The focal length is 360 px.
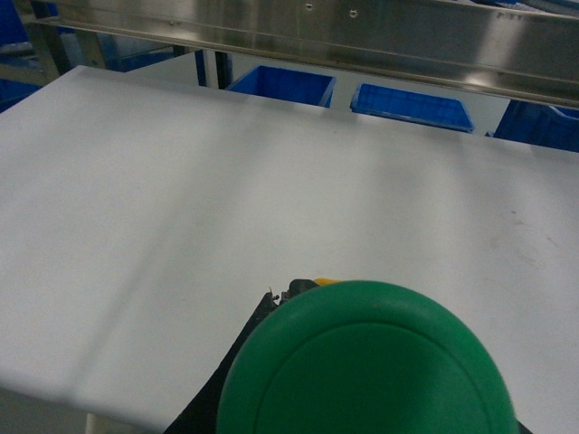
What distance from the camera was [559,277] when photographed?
0.392 metres

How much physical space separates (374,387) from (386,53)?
50.1cm

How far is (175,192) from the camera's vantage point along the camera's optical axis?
44.6 centimetres

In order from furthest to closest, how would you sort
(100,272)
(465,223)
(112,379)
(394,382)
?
(465,223) > (100,272) > (112,379) > (394,382)

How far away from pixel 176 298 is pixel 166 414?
0.336ft

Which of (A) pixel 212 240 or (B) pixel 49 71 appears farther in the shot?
(B) pixel 49 71

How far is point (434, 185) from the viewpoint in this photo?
1.614 feet

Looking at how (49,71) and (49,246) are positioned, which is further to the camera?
(49,71)

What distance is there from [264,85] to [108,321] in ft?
4.995

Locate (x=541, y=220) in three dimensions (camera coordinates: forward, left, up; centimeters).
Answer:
(45.9, -31.3, 0.4)

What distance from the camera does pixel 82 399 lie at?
0.906 feet

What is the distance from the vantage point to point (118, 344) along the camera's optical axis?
305 mm

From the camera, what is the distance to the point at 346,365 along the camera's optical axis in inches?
2.67

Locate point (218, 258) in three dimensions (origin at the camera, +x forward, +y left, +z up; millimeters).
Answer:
(377, 81, -36)

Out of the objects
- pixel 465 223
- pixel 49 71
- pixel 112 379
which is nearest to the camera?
pixel 112 379

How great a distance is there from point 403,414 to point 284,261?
0.318 meters

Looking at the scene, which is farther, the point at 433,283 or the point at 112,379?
the point at 433,283

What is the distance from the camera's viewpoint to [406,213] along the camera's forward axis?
0.446 metres

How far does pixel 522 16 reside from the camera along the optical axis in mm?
429

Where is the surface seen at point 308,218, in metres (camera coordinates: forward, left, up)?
(0.428, -0.015, 0.006)

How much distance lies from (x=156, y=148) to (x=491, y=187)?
0.471 meters

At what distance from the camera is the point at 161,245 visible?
38.5 centimetres

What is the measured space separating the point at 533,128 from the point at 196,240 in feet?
3.047
